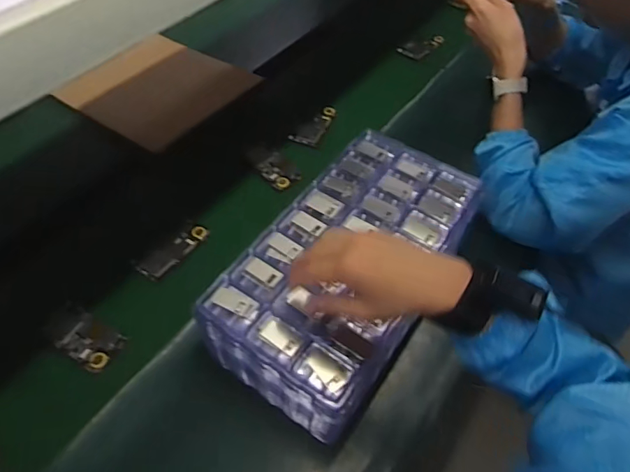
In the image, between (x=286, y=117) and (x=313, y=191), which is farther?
(x=286, y=117)

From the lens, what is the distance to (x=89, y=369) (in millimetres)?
645

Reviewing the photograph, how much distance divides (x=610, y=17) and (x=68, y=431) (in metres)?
0.95

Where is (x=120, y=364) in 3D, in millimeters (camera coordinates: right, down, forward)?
(-267, 177, 653)

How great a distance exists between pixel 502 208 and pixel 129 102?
758mm

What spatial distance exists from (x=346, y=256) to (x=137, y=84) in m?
0.80

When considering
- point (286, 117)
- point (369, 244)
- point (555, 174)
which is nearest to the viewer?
point (369, 244)

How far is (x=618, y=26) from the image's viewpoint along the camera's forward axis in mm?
695

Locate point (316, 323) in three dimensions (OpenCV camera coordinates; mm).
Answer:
(1, 100, 544)

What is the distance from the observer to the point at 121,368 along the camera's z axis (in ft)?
2.14

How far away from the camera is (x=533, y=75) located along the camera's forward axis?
3.514 feet

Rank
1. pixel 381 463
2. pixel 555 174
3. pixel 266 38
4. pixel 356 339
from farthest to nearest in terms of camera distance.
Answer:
pixel 266 38, pixel 555 174, pixel 381 463, pixel 356 339

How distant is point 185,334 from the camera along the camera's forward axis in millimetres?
652

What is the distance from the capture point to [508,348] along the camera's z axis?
430 millimetres

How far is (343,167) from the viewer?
68.8 cm

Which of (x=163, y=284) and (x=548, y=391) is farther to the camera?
(x=163, y=284)

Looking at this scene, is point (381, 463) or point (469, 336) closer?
point (469, 336)

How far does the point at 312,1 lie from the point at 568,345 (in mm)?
1197

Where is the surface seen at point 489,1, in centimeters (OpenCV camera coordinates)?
(26.7, -35.9, 73.0)

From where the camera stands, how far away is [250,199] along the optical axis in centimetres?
83.3

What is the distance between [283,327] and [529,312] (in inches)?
10.18

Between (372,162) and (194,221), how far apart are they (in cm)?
31.6

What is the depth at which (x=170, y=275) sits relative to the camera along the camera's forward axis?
2.439 ft
